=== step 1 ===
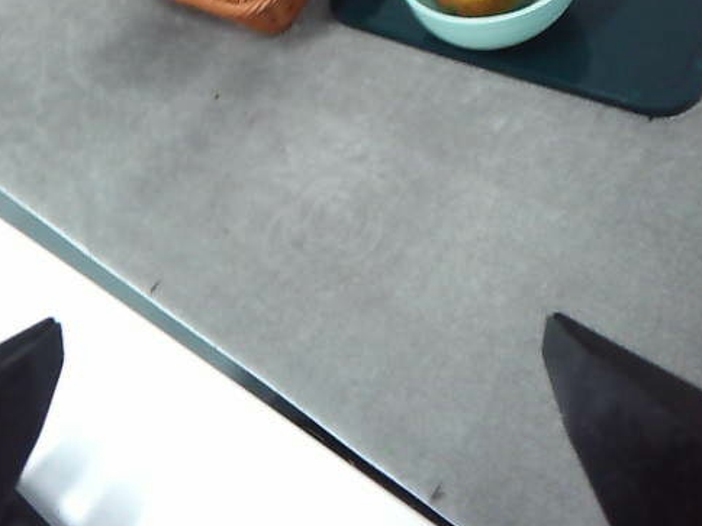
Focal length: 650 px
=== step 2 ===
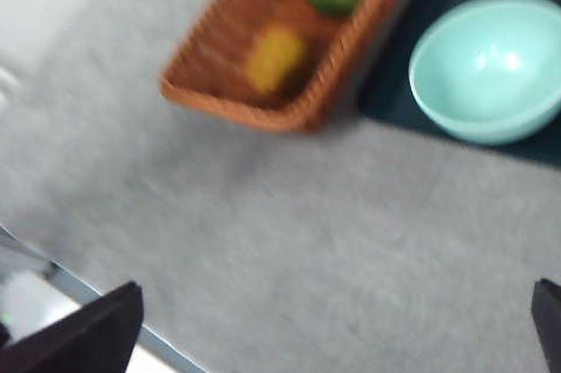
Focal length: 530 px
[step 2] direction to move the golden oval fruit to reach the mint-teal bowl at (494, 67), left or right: right
